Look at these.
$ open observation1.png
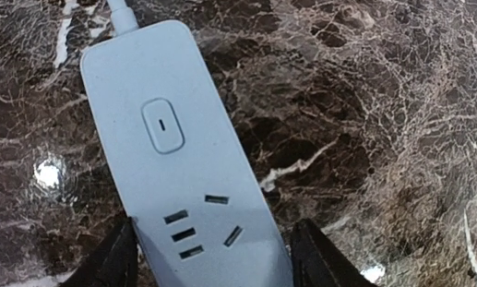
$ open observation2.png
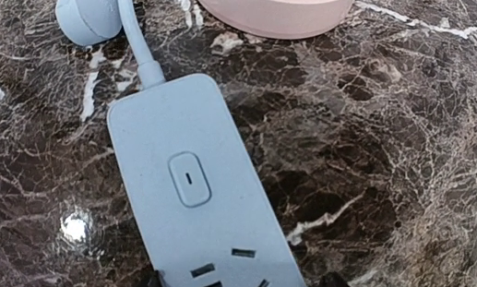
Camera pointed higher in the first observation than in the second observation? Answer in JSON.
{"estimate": "no"}
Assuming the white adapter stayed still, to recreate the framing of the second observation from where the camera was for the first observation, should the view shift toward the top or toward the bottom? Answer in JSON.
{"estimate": "toward the top"}
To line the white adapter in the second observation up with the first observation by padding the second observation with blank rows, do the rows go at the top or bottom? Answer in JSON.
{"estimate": "bottom"}
